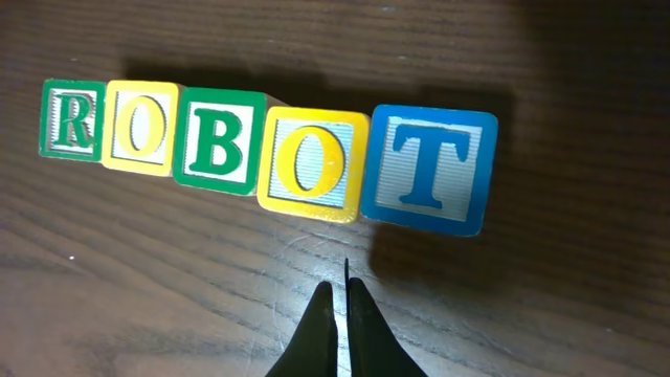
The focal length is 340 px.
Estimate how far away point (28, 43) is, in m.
0.168
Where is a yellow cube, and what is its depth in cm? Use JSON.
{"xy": [140, 106], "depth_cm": 11.0}
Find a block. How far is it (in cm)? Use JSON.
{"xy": [431, 151], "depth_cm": 8.5}
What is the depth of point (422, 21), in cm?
11.4
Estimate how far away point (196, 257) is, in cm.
14.2
